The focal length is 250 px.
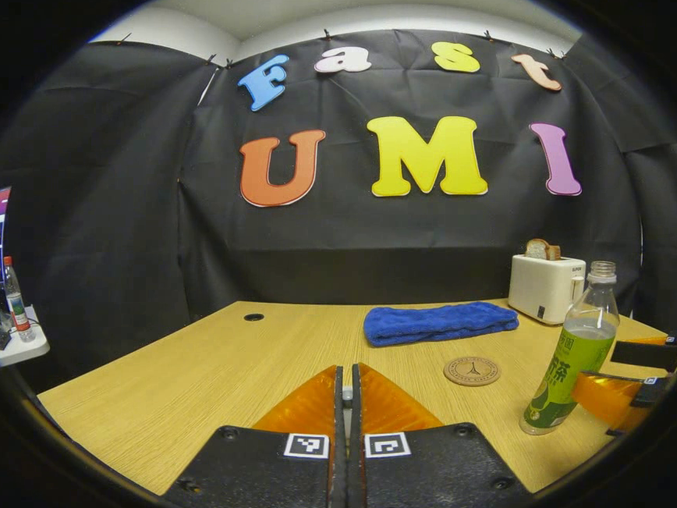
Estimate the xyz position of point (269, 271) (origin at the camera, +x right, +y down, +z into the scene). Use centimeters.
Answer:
(-21.7, 6.0, 75.8)

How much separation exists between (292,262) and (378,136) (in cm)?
51.0

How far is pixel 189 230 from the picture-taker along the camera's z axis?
80.5 centimetres

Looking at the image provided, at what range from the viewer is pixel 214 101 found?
79.8 cm

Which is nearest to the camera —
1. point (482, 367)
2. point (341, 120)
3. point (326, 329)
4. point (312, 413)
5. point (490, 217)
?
point (312, 413)

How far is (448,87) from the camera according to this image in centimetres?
61.3

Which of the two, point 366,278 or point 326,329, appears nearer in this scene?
point 326,329

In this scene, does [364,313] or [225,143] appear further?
[225,143]

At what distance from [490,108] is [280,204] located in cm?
79.8

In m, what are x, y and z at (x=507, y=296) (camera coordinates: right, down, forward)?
(0.500, 0.139, 0.606)

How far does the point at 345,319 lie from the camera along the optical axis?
592 millimetres

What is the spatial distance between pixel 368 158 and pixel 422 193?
199 mm

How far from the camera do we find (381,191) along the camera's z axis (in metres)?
0.683

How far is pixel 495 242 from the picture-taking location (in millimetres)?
597

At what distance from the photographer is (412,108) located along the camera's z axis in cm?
64.6

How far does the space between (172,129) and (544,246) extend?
1302 millimetres

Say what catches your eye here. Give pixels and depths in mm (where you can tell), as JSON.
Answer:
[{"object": "round coaster", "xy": [473, 370], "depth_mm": 288}, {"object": "folded blue towel", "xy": [439, 323], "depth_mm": 431}, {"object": "bottle", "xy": [572, 360]}, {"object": "white toaster", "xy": [542, 286], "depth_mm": 397}, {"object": "wooden table", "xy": [221, 368], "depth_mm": 335}]

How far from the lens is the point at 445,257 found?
637 mm
